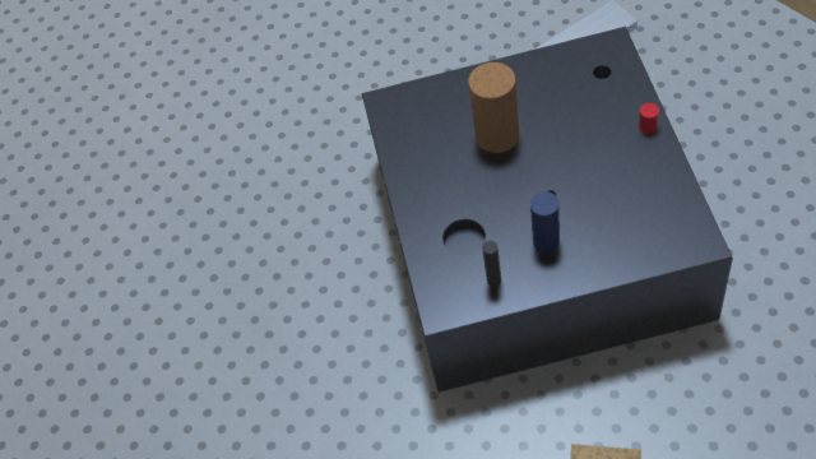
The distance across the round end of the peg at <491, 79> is 0.017 metres.
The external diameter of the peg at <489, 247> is 0.005 metres.
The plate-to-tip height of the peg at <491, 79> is 0.033 metres.
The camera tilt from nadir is 34 deg.
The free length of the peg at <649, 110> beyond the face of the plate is 0.010 metres.
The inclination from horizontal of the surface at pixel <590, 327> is 90 deg.
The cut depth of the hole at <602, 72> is 0.007 metres.
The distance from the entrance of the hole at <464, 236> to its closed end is 0.006 metres.
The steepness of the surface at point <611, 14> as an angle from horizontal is 0 deg.
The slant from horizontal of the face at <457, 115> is 0 deg.
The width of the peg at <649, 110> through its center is 0.007 metres.
